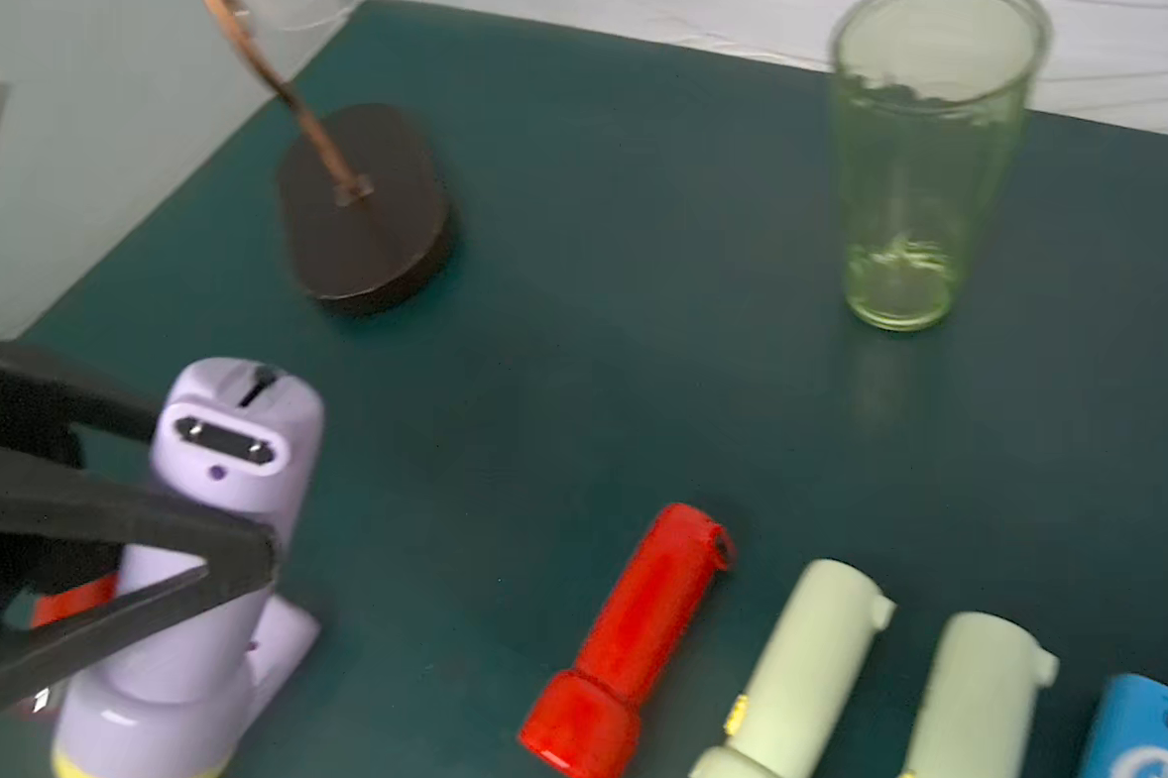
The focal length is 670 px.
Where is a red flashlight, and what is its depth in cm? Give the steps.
Location: (580, 729)
Endpoints: (560, 770), (710, 518)
Size in the image = √((710 − 560)² + (770 − 518)²) = 293 px
Real size ≈ 11.9 cm
Depth = focal length × real size ÷ size in the image = 670 × 11.9 ÷ 293 = 27.2 cm
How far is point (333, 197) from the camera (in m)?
0.515
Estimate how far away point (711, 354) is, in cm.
40.1
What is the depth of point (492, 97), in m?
0.573
